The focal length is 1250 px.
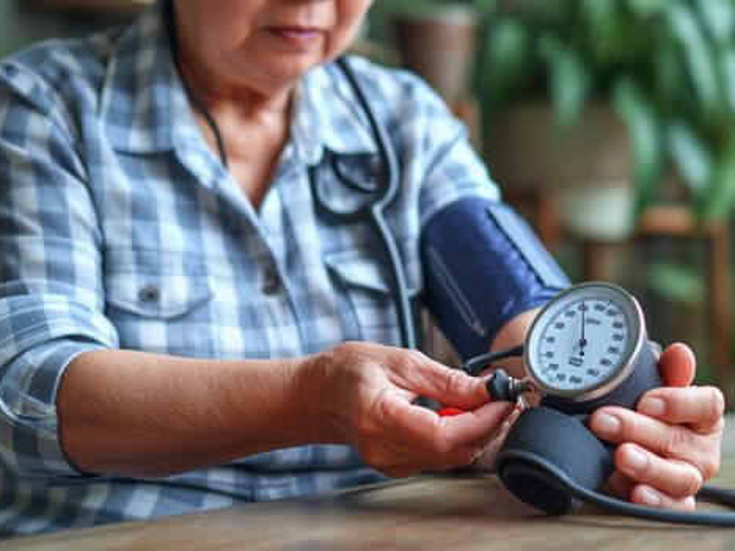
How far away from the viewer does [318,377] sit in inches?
34.1

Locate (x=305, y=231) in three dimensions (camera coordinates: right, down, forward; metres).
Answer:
(-0.06, -0.04, 1.21)

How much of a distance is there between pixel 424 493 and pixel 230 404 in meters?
0.16

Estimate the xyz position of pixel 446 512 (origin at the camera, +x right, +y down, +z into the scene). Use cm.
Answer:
(5, 16, 83)

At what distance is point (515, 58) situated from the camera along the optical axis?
2.90m

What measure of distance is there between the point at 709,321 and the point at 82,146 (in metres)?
2.33

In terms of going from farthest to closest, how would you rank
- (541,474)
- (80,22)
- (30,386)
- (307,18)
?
(80,22), (307,18), (30,386), (541,474)

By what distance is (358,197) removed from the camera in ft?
4.11

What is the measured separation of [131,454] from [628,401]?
38 centimetres

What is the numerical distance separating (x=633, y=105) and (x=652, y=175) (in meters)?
0.16

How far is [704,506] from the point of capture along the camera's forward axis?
0.86 meters

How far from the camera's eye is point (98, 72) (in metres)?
1.23

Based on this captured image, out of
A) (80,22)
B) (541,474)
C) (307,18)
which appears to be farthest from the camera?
(80,22)

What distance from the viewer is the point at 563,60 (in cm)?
281

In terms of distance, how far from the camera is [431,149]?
1.29 meters

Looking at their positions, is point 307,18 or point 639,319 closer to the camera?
point 639,319

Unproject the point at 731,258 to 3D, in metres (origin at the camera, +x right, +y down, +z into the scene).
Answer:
(0.97, -0.05, 3.33)

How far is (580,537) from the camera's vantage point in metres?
0.74

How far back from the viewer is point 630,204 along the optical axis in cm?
281

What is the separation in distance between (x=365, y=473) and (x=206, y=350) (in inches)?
7.8

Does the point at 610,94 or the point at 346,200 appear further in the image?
the point at 610,94

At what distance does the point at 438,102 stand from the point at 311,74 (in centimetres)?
14

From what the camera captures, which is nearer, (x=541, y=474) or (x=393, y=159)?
(x=541, y=474)
